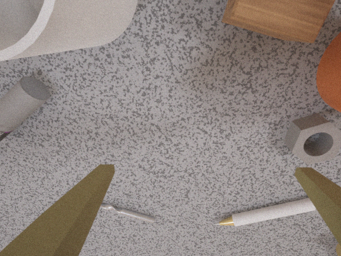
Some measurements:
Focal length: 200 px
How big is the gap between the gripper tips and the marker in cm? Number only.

13.2

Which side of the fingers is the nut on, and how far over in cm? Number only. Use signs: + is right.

+9.5

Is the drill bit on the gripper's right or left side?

left

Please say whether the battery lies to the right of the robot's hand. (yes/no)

No.

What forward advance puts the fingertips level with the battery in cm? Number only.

5.8

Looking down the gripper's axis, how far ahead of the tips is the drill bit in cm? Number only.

7.2

